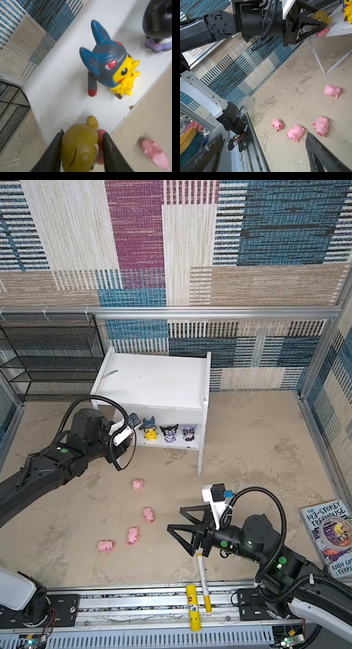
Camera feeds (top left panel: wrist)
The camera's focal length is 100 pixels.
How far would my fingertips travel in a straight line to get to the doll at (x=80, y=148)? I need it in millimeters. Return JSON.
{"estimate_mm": 25}

